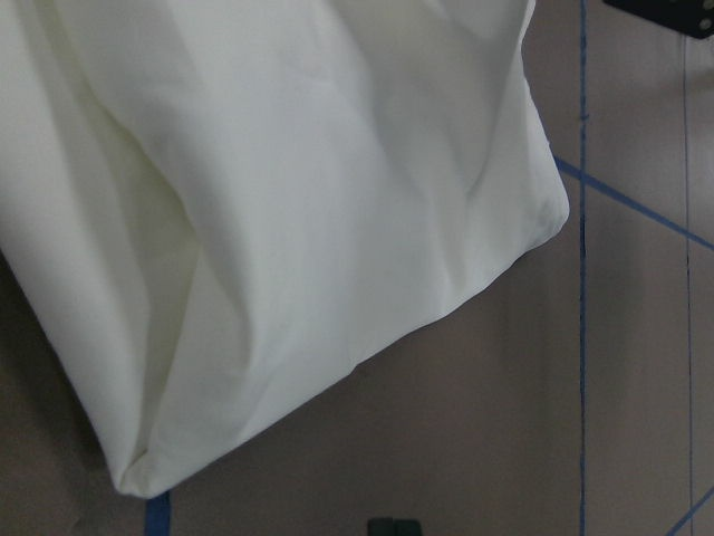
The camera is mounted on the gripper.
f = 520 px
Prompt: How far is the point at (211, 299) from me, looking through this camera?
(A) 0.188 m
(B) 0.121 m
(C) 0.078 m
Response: A

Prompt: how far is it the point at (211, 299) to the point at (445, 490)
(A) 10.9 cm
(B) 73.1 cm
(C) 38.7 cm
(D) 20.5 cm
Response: D

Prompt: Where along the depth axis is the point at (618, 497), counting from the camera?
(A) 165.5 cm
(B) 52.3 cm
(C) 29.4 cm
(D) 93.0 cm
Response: B

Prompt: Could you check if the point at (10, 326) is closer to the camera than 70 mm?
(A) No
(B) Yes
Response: A

